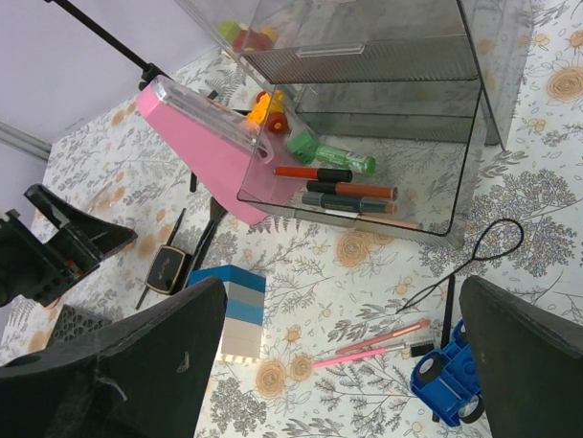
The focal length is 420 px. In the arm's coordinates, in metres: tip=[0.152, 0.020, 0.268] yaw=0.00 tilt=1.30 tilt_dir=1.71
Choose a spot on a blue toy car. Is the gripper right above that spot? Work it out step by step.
Blue toy car: pixel (446, 387)
Going straight down, the gripper lands at: (484, 356)
Error right in the picture ≈ -0.028 m
Error up in the picture ≈ -0.026 m
Picture right, in the arm's axes = (cos(yaw), sin(yaw)) = (cos(0.00), sin(0.00)) = (1.000, 0.000)
Picture up, in the arm's axes = (-sin(yaw), cos(yaw)) = (0.000, 1.000)
Move = error right · picture right + error up · picture up = -0.028 · (1.000, 0.000) + (-0.026) · (0.000, 1.000) = (-0.028, -0.026) m
Target = tip + move = (0.152, 0.020) + (-0.028, -0.026) = (0.124, -0.006) m
Distance to move = √((-0.028)² + (-0.026)²) = 0.038 m
Lined up (within 0.02 m)? 0.038 ≥ 0.02, so no
